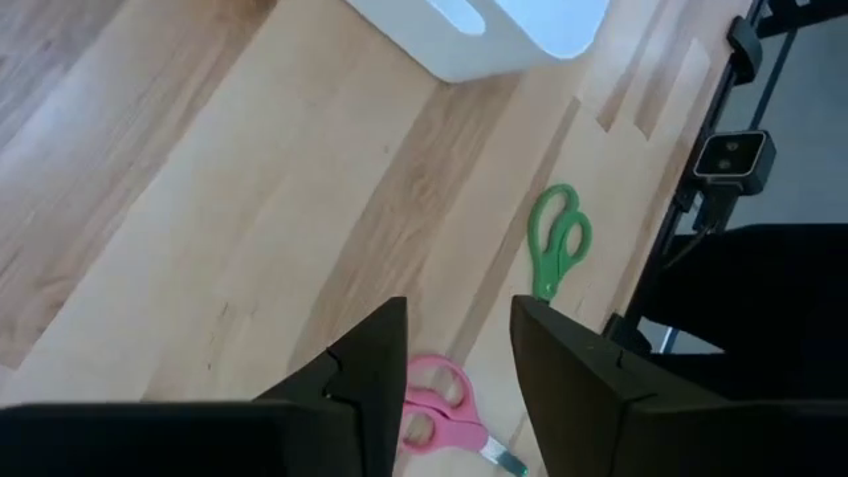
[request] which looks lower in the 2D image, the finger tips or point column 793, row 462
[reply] point column 793, row 462
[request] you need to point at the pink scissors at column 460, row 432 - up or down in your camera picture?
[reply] down
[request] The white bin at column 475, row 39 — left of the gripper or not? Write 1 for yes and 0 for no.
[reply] 0
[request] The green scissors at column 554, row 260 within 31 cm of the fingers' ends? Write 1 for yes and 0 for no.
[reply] 1
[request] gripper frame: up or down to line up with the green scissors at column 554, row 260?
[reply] down
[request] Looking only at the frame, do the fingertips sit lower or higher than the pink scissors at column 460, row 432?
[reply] higher
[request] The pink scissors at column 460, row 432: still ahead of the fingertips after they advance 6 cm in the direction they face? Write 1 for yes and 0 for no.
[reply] 1
